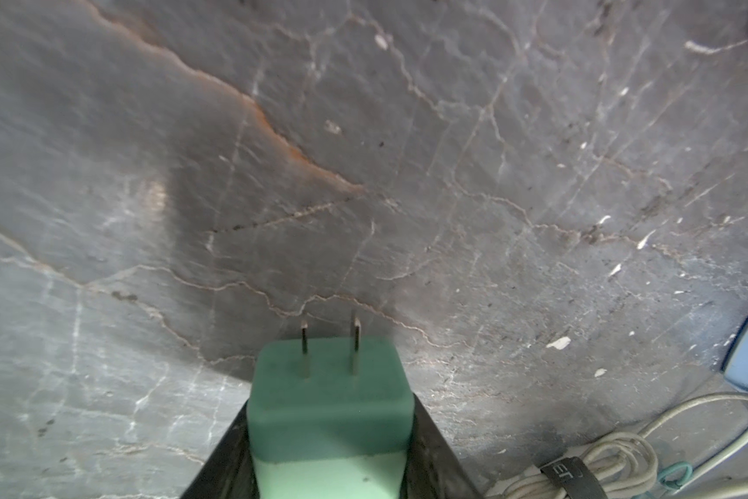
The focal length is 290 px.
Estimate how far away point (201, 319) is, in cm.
8.5
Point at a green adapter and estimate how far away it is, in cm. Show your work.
Pixel: (330, 401)
Opposite edges: (247, 420), (412, 420)
Size in pixels = 412 - 247 = 165 px
Physical size: about 4.0 cm
Distance = focal length * physical size / size in pixels = 290 * 4.0 / 165 = 7.0 cm
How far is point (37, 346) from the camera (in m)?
0.078
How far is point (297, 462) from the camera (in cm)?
7.3
